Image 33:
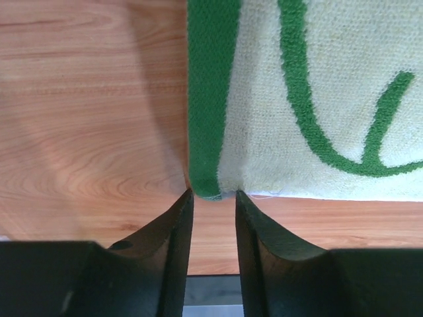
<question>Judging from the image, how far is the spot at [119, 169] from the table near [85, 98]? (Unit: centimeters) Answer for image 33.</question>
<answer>About 4.4 cm</answer>
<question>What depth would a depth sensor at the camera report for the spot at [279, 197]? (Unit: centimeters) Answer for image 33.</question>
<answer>About 15.6 cm</answer>
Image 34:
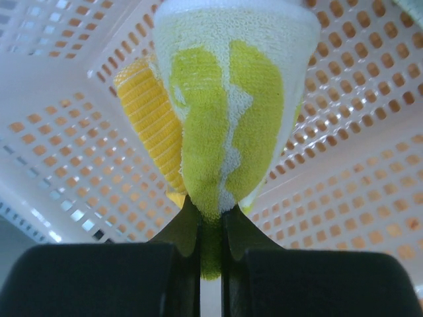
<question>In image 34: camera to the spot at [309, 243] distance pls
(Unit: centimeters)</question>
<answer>About 19.3 cm</answer>
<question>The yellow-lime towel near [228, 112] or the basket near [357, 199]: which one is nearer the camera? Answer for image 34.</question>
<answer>The yellow-lime towel</answer>
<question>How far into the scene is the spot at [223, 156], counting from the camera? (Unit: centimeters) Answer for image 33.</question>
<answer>About 12.2 cm</answer>
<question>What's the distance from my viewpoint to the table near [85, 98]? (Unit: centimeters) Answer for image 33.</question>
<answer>About 9.8 cm</answer>
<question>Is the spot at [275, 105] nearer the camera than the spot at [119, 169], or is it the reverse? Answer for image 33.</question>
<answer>The spot at [275, 105]</answer>
